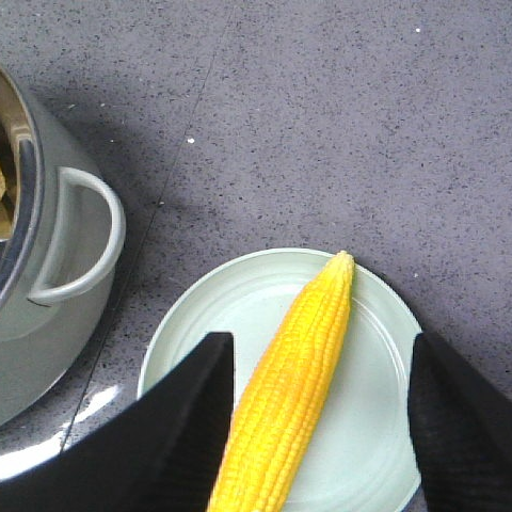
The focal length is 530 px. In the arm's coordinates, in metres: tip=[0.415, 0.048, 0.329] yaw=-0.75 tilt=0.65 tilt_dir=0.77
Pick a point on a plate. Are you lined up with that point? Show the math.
Plate: at (358, 466)
Spot straight below the gripper: (302, 383)
Offset right in the picture ≈ 0.041 m
Offset up in the picture ≈ -0.052 m
Picture right, in the arm's axes = (cos(yaw), sin(yaw)) = (cos(-0.75), sin(-0.75)) = (0.732, -0.682)
Picture up, in the arm's axes = (-sin(yaw), cos(yaw)) = (0.682, 0.732)
Move = offset right * picture right + offset up * picture up = 0.041 * (0.732, -0.682) + (-0.052) * (0.682, 0.732) = (-0.005, -0.066) m
Target = tip + move = (0.415, 0.048) + (-0.005, -0.066) = (0.410, -0.018) m
Distance to move = sqrt((-0.005)^2 + (-0.066)^2) = 0.066 m
Lined up (within 0.02 m)? 0.066 >= 0.02, so no
